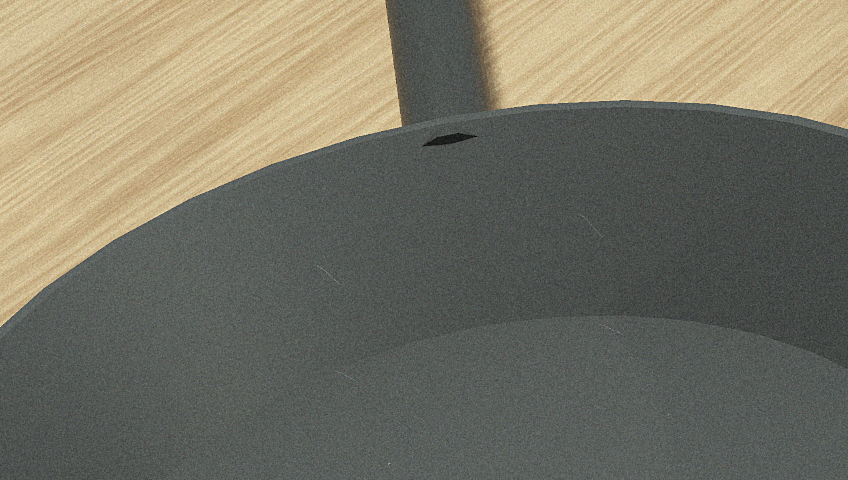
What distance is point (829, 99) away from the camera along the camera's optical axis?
25.05 inches

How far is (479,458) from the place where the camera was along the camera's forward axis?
52.9cm

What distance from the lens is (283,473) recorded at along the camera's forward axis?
0.537m

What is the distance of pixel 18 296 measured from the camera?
2.047 feet

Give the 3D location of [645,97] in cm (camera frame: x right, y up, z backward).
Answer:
(5.8, 3.8, -65.3)

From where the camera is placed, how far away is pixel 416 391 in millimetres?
553

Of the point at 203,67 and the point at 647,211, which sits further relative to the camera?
the point at 203,67

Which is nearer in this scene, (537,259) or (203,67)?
(537,259)

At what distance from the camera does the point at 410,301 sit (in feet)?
1.869

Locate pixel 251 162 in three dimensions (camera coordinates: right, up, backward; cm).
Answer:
(-4.6, 2.1, -66.0)

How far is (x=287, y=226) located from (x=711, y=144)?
0.098m

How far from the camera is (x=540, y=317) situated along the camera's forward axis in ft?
1.867

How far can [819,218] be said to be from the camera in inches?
21.21

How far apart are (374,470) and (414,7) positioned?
12.9cm

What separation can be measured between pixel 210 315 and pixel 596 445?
3.69 inches

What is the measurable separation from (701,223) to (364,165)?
0.257 feet

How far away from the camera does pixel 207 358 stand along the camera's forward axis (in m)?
0.554

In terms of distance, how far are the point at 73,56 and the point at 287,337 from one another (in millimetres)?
199

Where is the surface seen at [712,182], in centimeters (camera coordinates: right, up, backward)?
(6.5, 1.3, -55.4)

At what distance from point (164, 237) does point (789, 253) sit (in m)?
0.139
